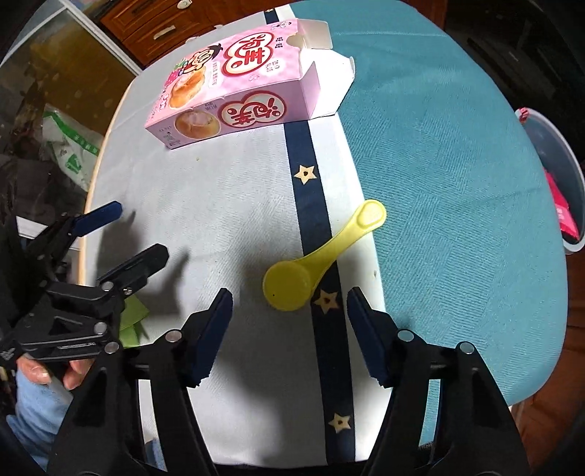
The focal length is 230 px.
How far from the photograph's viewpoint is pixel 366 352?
0.273 feet

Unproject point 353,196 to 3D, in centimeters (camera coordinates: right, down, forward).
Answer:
(4.3, -2.7, 14.6)

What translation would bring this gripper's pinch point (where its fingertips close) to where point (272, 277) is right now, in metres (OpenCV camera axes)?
(-0.012, -0.010, 0.011)

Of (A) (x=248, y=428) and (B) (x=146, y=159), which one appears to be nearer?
(A) (x=248, y=428)

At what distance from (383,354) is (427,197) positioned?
4.43 inches

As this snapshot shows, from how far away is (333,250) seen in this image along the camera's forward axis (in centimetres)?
14.1

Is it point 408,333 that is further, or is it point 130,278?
point 130,278

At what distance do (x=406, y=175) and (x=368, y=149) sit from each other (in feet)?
0.11

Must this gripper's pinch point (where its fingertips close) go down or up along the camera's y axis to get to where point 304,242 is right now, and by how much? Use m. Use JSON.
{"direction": "up", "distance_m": 0.032}

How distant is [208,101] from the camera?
14.7cm

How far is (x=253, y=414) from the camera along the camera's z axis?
12.8 centimetres

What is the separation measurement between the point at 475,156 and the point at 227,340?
0.785ft

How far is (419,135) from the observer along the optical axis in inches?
5.60

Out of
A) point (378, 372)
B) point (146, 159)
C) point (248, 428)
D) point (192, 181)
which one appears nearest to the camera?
point (378, 372)

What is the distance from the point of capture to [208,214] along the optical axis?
0.17 metres

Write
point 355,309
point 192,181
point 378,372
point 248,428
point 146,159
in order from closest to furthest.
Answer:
point 378,372 → point 355,309 → point 248,428 → point 192,181 → point 146,159

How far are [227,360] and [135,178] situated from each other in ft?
0.72

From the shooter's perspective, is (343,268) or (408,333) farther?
(343,268)

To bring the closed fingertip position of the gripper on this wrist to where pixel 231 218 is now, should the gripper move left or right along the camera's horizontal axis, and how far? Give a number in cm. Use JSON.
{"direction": "left", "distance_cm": 4.5}

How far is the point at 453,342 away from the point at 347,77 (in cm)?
23.1

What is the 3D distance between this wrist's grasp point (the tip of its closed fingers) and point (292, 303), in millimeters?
9

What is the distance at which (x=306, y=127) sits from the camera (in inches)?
6.57

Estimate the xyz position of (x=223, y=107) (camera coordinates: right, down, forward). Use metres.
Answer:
(-0.053, -0.104, 0.156)

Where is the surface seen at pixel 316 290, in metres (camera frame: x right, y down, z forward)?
(0.017, 0.034, 0.139)

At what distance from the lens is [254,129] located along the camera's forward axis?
180 millimetres

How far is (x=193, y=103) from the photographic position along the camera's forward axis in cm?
14.9

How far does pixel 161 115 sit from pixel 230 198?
0.11 m
